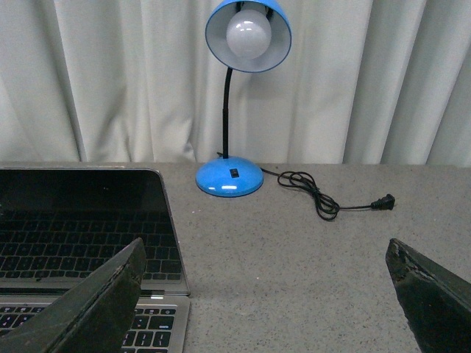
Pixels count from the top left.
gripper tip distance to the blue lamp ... 0.34 metres.
